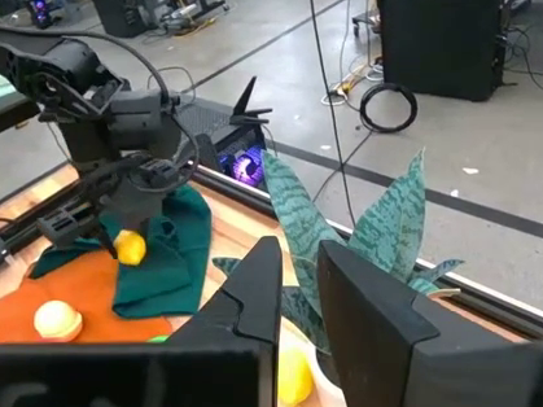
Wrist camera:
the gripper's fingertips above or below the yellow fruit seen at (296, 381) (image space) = above
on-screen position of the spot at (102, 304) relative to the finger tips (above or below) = below
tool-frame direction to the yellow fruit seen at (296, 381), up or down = down
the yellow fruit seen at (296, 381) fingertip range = 0.333 m
